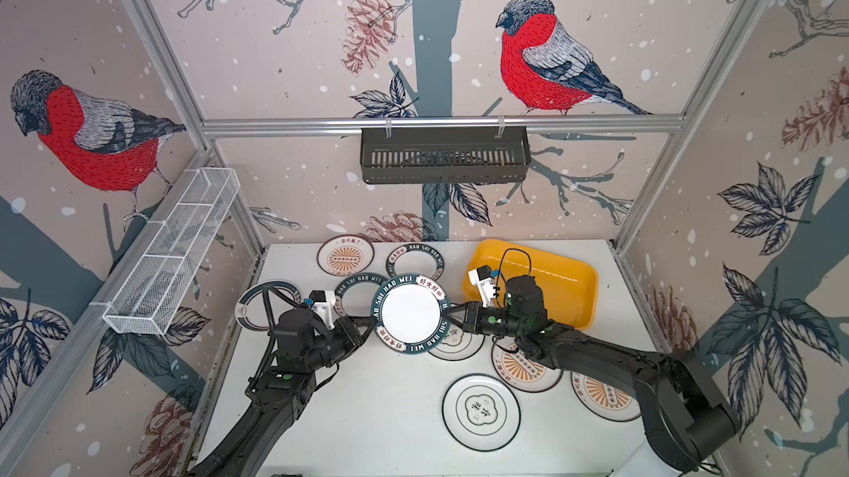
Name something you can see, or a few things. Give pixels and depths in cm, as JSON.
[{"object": "white mesh wire shelf", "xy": [148, 300], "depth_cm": 70.6}, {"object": "black hanging wire basket", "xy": [389, 158], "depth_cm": 94.6}, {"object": "horizontal aluminium frame bar", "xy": [206, 121], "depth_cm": 93.5}]
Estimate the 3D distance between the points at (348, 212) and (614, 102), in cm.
77.3
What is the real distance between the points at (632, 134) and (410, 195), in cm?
61.6
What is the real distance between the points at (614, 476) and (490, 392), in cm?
32.1
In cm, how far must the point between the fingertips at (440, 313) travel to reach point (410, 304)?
7.2
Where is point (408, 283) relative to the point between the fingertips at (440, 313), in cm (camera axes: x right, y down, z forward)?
-7.4, -6.8, 0.7
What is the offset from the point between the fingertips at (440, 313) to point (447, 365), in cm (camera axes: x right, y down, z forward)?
2.2, 14.1, 10.7
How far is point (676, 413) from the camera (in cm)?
46.2
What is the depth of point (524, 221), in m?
1.21
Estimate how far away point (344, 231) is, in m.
1.24
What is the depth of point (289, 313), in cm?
67.0
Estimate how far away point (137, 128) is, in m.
0.77
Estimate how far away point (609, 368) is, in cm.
54.7
